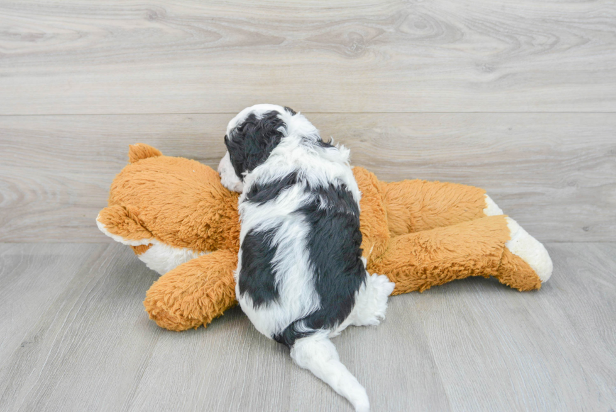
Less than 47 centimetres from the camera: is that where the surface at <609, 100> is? no
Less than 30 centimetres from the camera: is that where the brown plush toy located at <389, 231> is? no
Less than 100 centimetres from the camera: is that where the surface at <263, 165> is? yes
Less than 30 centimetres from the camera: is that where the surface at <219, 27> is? no
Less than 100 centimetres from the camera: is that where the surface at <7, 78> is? yes
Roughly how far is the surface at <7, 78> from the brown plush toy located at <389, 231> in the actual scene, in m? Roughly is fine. 0.52 metres
